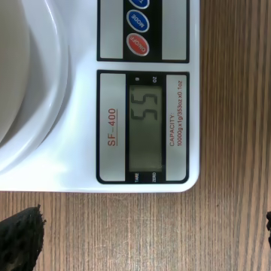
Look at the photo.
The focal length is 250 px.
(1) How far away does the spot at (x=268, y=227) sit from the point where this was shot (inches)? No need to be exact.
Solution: 6 in
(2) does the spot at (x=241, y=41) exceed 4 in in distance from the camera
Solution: Yep
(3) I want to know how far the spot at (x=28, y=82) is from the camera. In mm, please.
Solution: 136 mm
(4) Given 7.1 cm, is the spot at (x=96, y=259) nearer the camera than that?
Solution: Nope
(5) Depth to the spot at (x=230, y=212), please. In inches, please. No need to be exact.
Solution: 6 in
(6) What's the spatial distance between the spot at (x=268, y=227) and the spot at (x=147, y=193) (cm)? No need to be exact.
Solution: 8 cm
